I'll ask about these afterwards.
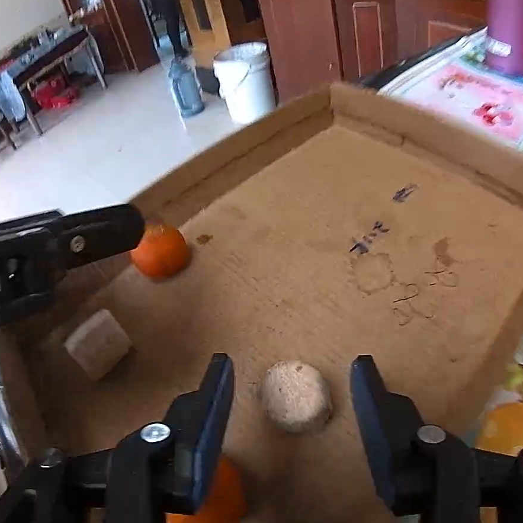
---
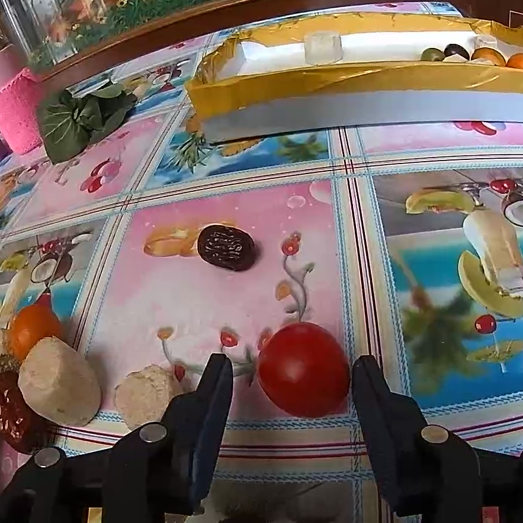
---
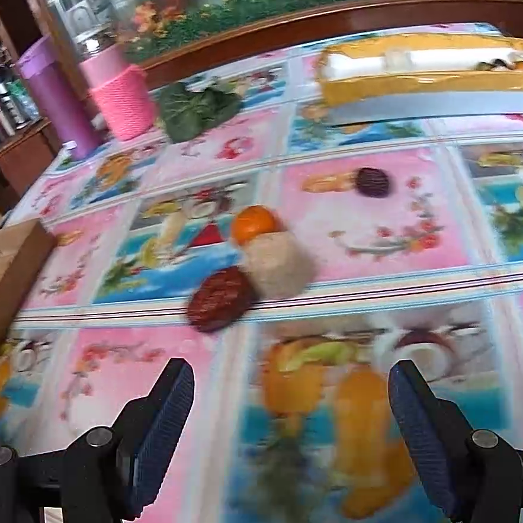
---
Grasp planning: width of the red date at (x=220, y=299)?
roughly 2.8 centimeters
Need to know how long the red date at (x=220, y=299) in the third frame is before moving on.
4.3 centimeters.
